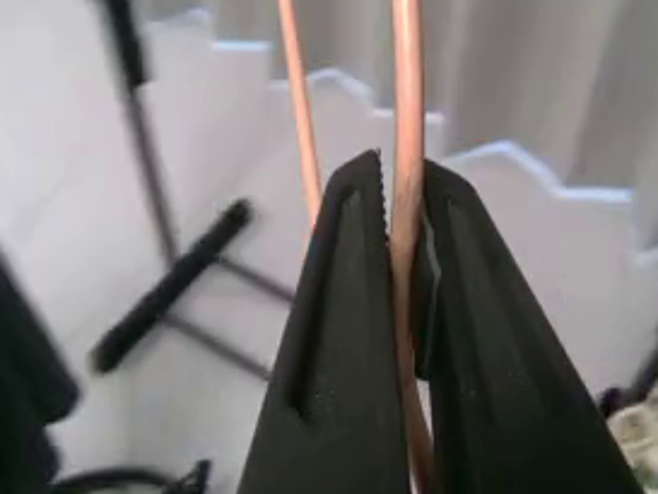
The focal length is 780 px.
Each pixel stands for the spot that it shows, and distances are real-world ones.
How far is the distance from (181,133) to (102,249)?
1.054ft

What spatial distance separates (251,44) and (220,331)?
75.3 centimetres

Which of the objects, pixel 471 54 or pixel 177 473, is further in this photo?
pixel 471 54

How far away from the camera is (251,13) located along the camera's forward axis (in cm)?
171.6

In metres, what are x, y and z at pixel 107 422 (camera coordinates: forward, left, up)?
(1.221, 0.344, -0.271)

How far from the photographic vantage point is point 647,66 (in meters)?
1.251

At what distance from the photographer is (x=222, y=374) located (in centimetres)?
127.4

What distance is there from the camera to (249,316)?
4.407ft

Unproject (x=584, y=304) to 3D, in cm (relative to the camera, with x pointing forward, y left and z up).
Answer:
(136.6, -44.4, -9.9)

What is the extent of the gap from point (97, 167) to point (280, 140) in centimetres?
37.0

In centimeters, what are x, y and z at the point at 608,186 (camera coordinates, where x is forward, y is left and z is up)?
(147.6, -53.0, 11.6)

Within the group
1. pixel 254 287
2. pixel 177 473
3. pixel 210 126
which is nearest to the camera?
pixel 177 473

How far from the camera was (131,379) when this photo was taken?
1.266 metres

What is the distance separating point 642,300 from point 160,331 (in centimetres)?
83.4

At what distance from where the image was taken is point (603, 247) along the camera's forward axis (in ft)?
4.715

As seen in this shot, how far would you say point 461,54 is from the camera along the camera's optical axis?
1.403 meters

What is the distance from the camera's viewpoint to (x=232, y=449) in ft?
3.916

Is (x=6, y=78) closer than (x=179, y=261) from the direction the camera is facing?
No

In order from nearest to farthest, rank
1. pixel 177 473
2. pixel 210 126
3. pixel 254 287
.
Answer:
1. pixel 177 473
2. pixel 254 287
3. pixel 210 126

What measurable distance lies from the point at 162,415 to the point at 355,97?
2.610 ft

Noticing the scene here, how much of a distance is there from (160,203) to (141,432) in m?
0.353

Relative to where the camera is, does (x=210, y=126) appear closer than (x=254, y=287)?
No

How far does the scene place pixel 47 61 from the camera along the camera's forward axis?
1.730m
